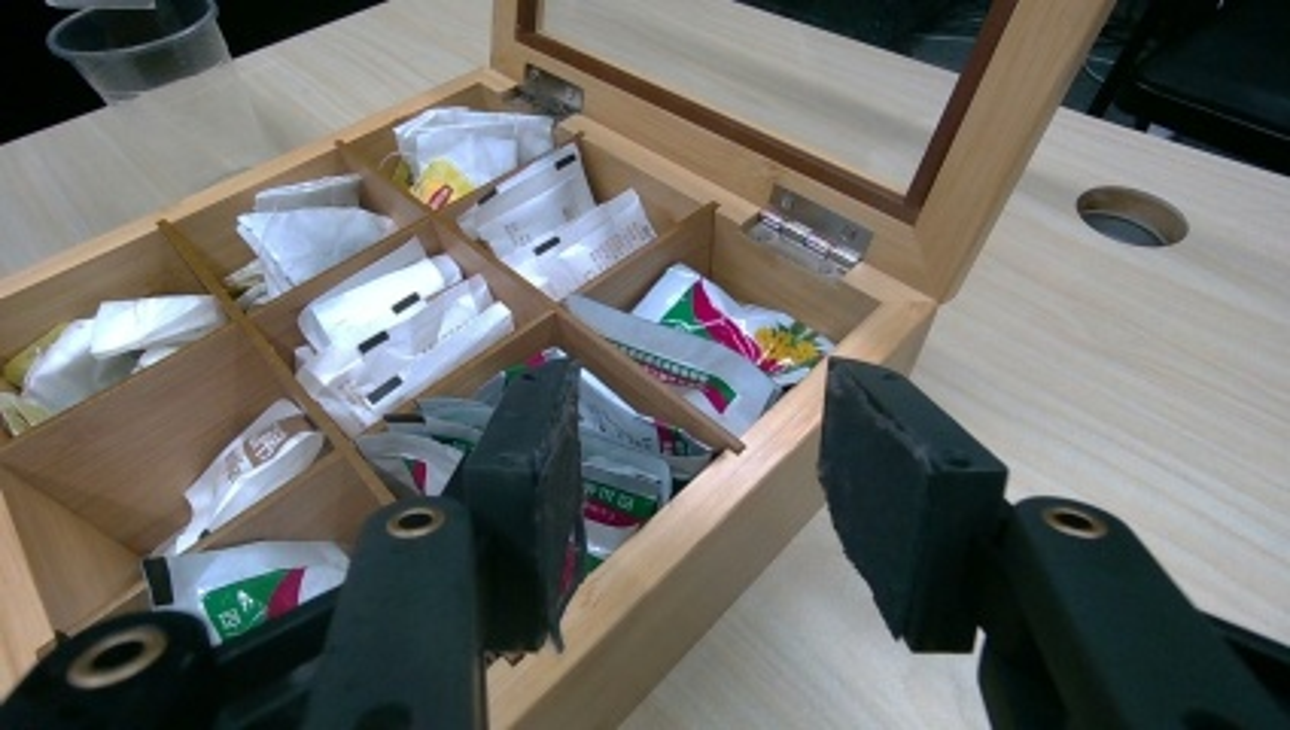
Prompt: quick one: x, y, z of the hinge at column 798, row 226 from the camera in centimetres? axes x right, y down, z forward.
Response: 5.1, -4.5, 21.8

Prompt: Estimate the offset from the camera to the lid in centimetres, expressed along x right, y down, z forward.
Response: 8.1, -6.6, 19.4

